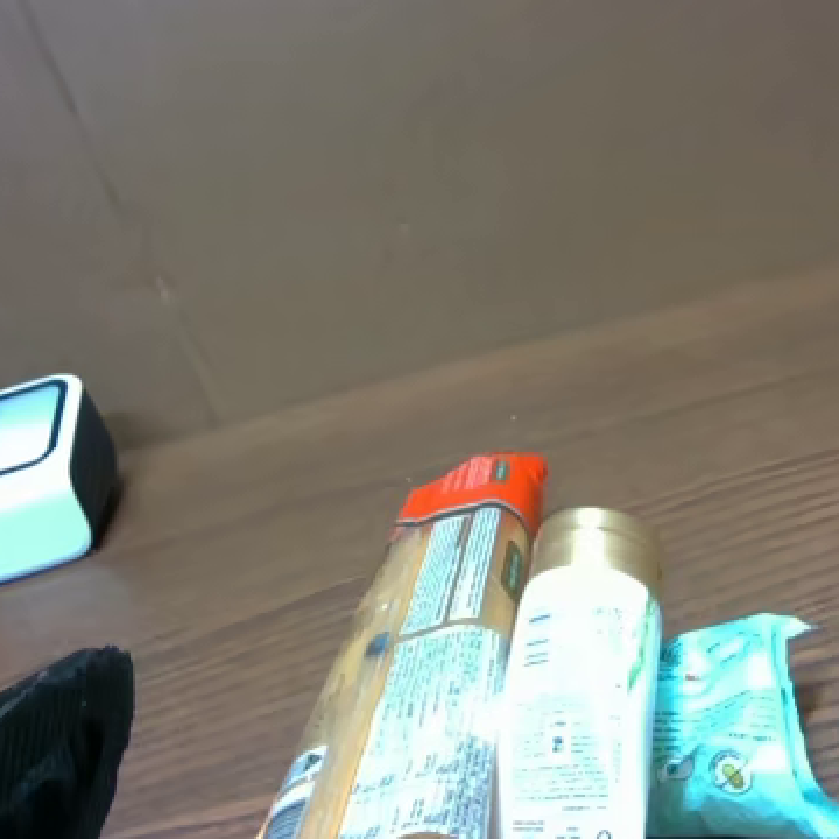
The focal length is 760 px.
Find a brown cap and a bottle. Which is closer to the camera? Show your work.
Brown cap: at (593, 537), depth ≈ 26.3 cm
Bottle: at (586, 637), depth ≈ 23.5 cm
Depths: 23.5 < 26.3
Closer: bottle
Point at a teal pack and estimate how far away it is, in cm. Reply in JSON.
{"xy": [737, 788], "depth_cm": 22.9}
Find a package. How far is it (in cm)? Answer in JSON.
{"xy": [395, 756], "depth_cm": 22.8}
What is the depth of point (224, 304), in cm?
59.5
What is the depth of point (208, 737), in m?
0.334
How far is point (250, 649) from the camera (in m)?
0.379
